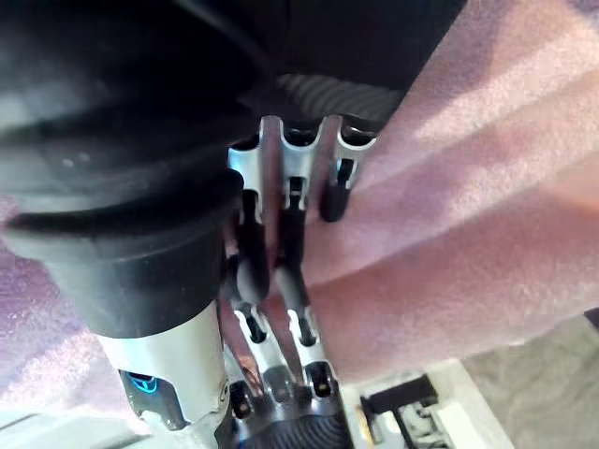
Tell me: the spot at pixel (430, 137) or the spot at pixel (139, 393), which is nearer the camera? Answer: The spot at pixel (139, 393).
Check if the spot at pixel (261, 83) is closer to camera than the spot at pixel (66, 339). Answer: Yes.
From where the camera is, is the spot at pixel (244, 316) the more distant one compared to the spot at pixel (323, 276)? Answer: No.
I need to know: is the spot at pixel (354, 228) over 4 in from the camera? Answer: Yes.
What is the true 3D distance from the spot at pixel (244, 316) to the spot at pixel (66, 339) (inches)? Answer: 3.1 in.
